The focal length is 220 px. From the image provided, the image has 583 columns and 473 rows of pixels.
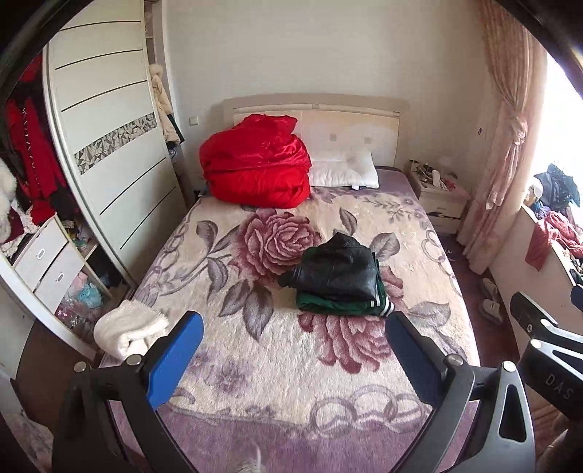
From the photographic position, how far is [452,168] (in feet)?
6.248

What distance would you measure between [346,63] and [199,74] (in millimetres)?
1398

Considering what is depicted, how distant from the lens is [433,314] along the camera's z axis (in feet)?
2.877

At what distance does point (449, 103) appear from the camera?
56.67 inches

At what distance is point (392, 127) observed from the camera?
1.741 m

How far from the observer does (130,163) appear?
1.590m

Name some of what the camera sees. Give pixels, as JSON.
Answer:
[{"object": "folded black jacket", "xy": [337, 267]}]

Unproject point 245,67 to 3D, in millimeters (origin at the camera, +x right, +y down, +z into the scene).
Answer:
(-403, -1693, 1536)

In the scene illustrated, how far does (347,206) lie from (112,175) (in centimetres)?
195.7

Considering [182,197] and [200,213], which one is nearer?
[200,213]

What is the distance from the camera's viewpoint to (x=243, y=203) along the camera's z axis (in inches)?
60.46

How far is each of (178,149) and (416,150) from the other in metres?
2.661

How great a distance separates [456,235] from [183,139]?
3.278 m

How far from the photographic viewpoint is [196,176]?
8.406 ft

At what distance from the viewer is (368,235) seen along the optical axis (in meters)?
1.297

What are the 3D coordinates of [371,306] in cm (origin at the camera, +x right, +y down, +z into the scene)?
(32.7, 22.0, 84.0)

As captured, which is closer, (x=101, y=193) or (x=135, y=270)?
(x=101, y=193)

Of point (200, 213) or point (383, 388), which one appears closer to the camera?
point (383, 388)
